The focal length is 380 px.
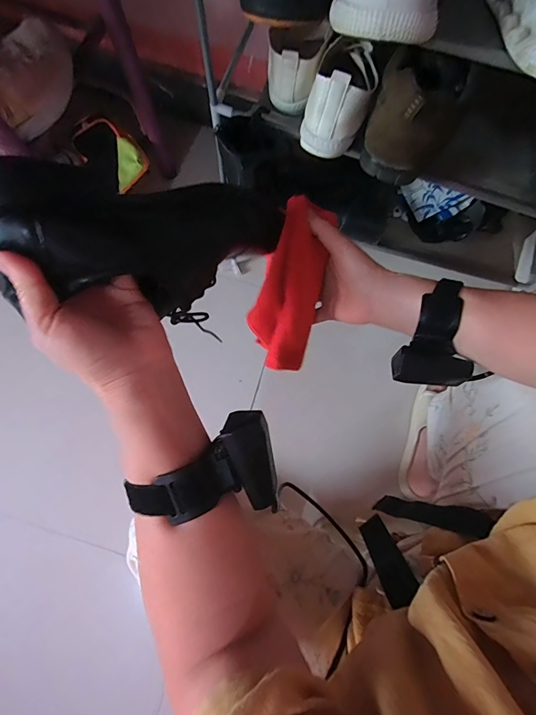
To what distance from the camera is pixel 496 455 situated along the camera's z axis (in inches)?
15.96

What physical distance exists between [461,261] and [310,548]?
56.2cm

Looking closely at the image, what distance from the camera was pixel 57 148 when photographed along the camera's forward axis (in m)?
0.796

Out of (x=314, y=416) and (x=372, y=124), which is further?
(x=314, y=416)

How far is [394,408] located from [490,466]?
0.374m

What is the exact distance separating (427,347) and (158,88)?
848mm

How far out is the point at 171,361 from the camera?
28.2 centimetres

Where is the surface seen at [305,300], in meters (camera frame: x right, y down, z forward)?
(0.041, -0.063, 0.417)

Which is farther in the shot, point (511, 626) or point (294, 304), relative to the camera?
point (294, 304)

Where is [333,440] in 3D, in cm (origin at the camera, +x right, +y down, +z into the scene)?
(14.0, 18.0, 81.1)

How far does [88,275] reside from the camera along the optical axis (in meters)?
0.263

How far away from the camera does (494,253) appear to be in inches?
26.66

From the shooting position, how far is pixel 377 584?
14.45 inches

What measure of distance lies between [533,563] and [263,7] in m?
0.480

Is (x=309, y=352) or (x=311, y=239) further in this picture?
(x=309, y=352)

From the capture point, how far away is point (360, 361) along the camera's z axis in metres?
0.784

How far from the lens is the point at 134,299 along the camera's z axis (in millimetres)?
293

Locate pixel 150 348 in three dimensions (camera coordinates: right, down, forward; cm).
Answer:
(-8.3, -0.6, 26.7)

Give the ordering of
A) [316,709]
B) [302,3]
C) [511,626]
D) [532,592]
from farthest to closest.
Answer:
[302,3], [532,592], [511,626], [316,709]

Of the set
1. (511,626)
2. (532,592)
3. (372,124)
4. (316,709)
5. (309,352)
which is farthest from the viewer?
(309,352)

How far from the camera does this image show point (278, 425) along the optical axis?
2.646ft

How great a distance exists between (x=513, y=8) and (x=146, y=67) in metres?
0.723

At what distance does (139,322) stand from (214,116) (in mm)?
386
